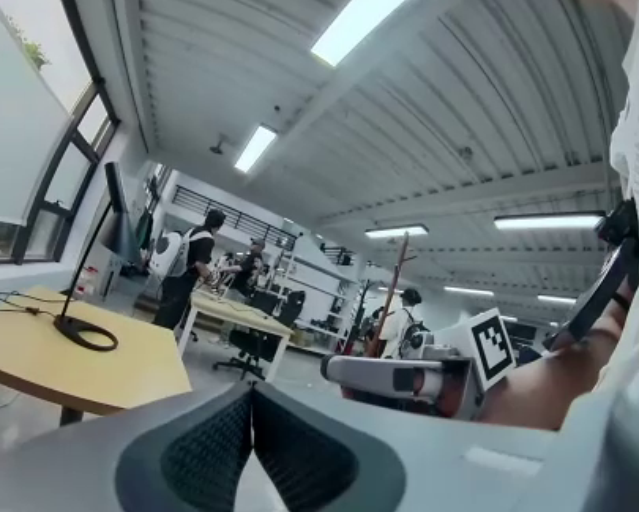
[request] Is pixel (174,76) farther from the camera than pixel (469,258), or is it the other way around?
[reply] Pixel (469,258).
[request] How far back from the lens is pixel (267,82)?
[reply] Around 6.7 ft.
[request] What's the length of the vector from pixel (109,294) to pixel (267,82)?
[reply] Around 12.6 ft.
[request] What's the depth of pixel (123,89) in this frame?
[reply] Around 5.8 ft.
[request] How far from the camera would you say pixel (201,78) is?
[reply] Around 6.6 ft.
